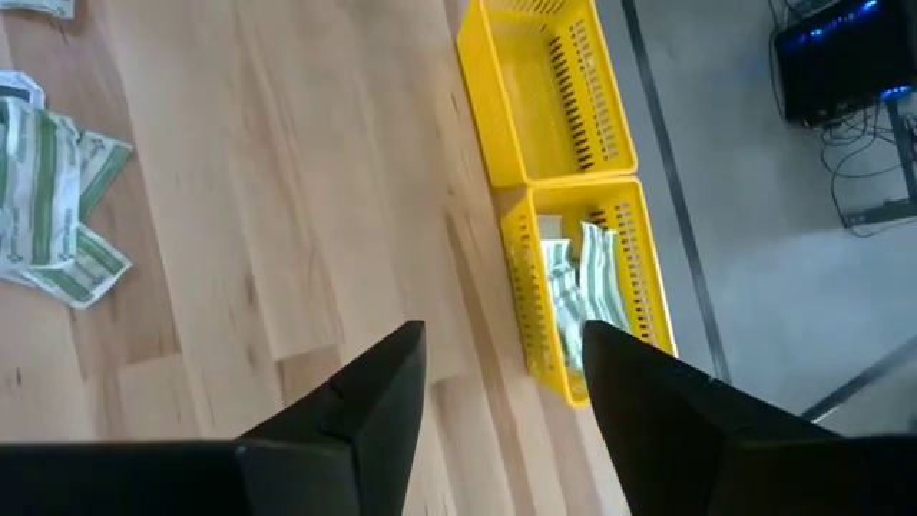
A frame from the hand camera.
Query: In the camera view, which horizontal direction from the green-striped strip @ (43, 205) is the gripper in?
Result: right
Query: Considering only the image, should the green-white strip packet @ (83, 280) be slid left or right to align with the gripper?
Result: right
